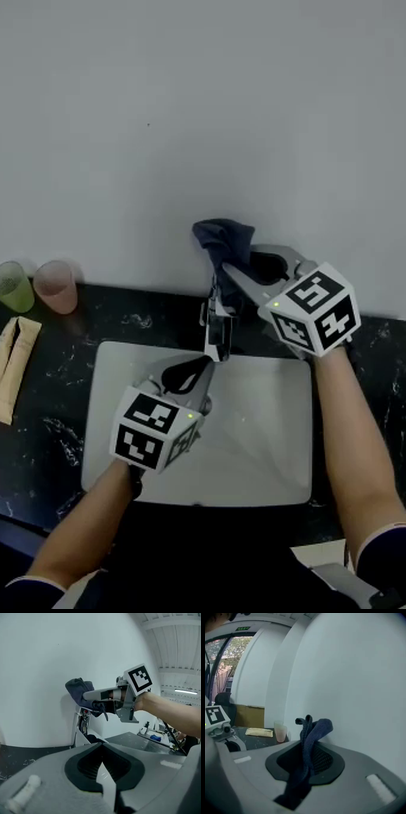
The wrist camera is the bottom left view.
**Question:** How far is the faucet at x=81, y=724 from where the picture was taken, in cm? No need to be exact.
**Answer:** 19 cm

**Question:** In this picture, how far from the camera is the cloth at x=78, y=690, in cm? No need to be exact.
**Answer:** 17 cm

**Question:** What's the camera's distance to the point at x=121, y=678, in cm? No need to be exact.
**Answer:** 18 cm

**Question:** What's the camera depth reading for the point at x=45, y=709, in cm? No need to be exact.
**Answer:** 18 cm

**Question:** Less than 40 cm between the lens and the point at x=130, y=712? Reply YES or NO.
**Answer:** YES

